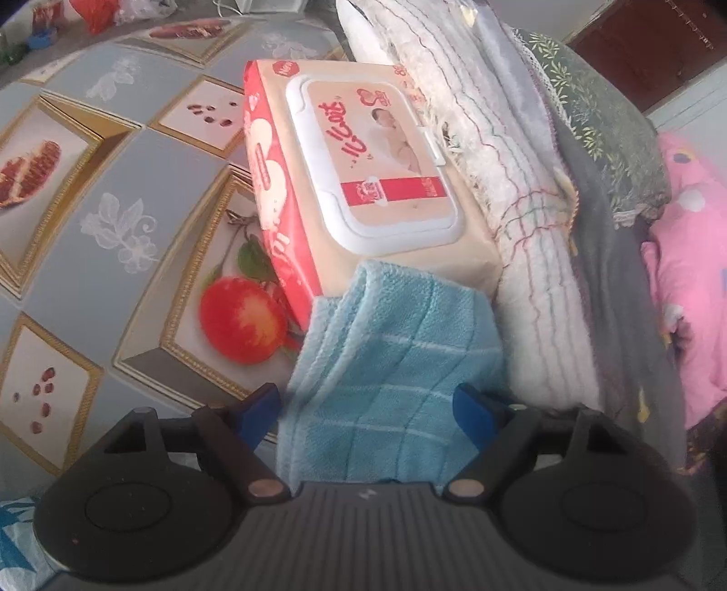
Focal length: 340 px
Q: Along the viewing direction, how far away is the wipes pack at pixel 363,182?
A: 14.7 cm
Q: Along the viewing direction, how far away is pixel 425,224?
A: 15.4 cm
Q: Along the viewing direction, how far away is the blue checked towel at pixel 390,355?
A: 13.3 cm
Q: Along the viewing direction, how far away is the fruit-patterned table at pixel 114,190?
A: 14.7 cm
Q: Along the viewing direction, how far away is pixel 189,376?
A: 14.4 cm
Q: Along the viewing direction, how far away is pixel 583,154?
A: 23.4 cm
